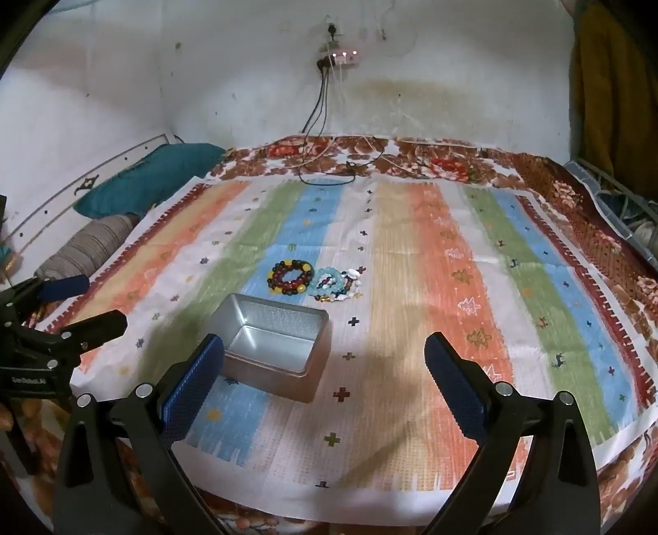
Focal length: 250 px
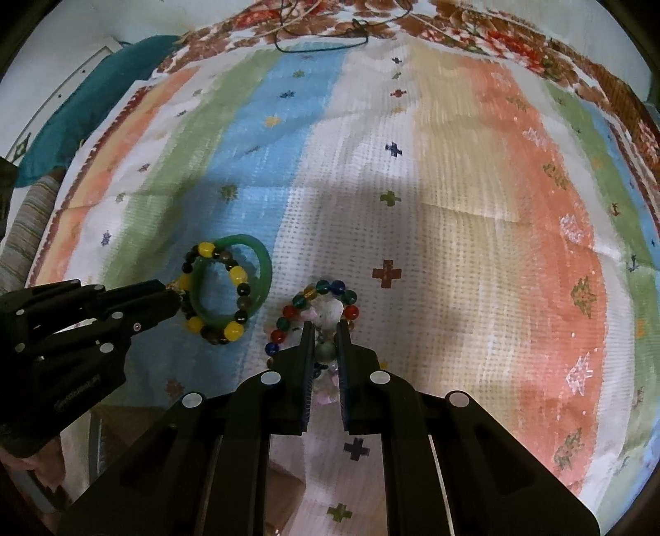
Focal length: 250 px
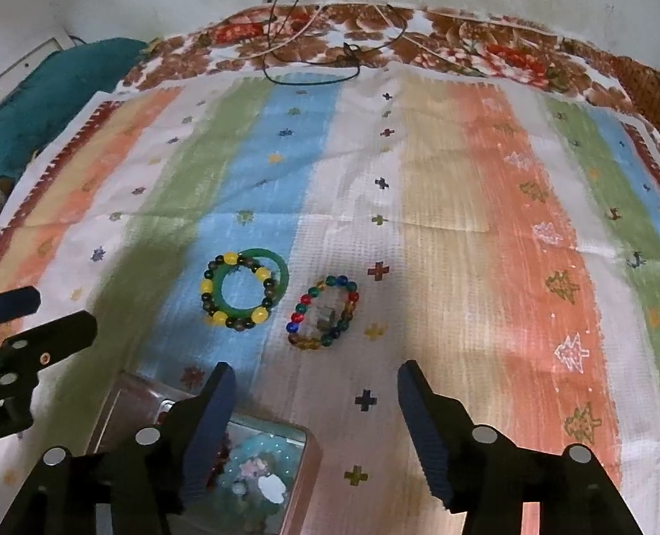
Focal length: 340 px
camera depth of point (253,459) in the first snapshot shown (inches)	8
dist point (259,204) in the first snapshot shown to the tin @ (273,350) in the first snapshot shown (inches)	19
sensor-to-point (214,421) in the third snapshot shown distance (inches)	4
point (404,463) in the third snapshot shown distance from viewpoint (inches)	8
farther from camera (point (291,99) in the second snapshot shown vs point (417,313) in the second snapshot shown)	point (291,99) in the second snapshot shown
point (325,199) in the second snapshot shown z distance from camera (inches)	8
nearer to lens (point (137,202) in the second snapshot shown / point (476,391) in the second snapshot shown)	point (476,391) in the second snapshot shown
